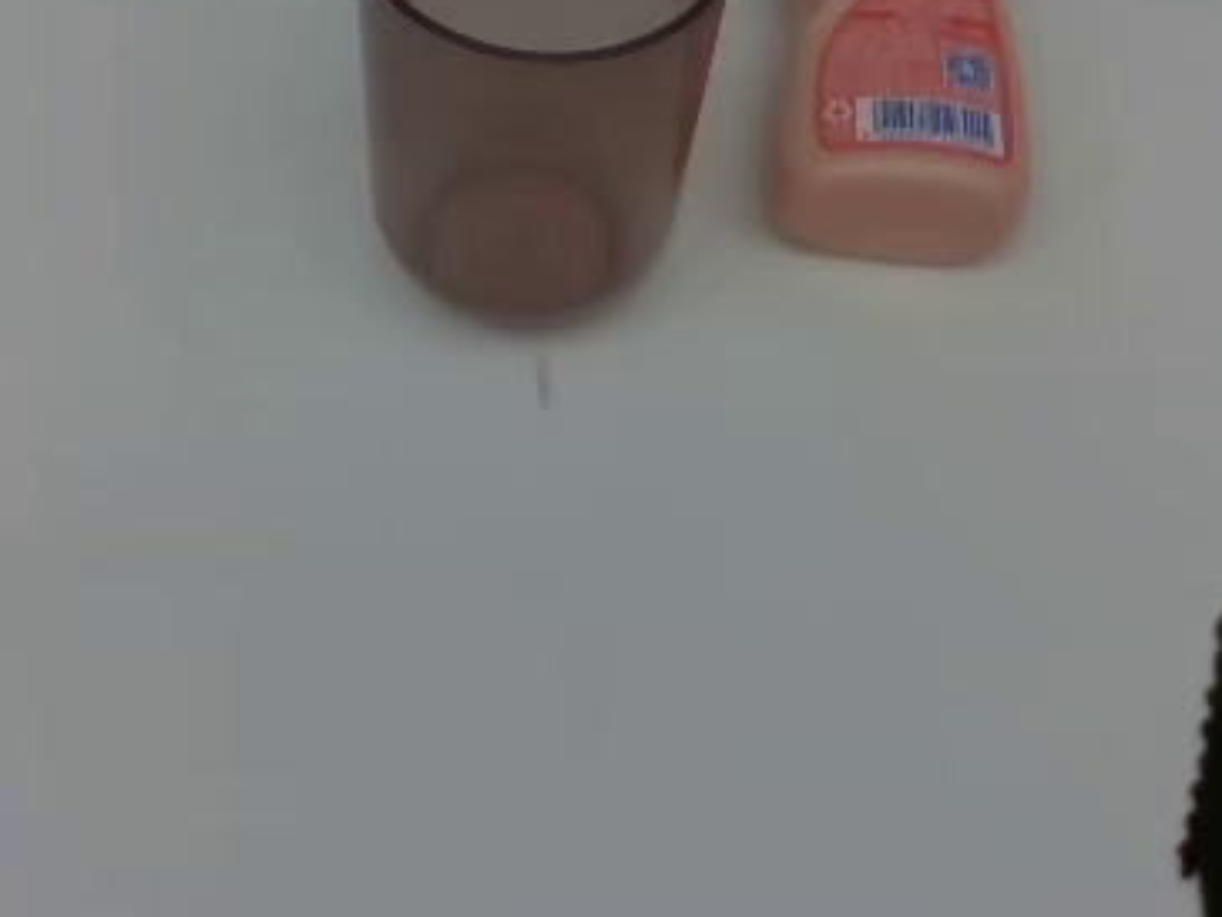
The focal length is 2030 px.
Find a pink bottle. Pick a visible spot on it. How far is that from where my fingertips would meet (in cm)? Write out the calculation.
Where the fingertips would meet: pixel (582, 678), depth ~ 12.4 cm
Pink bottle: pixel (901, 152), depth ~ 41.6 cm
Forward = object depth - fingertip depth = 41.6 - 12.4 = 29.2 cm
Right of the fingertips ~ 7.3 cm
Down from the fingertips ~ -3.6 cm
Straight-line distance = sqrt(forward**2 + right**2 + down**2) = sqrt(29.2**2 + 7.3**2 + (-3.6)**2) = 30.3 cm
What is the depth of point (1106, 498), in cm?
40.4
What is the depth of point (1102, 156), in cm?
45.8
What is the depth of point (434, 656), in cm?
37.7
